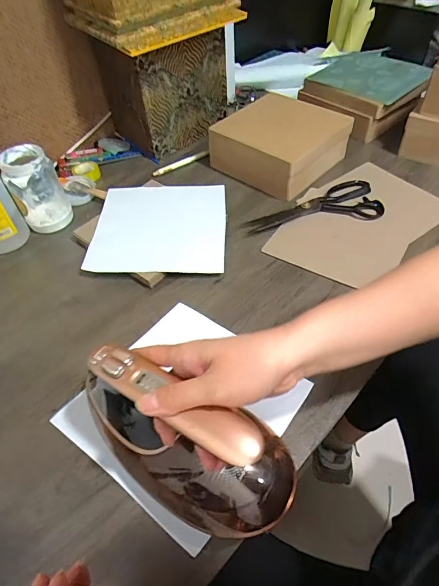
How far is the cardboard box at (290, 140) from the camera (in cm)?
69.6
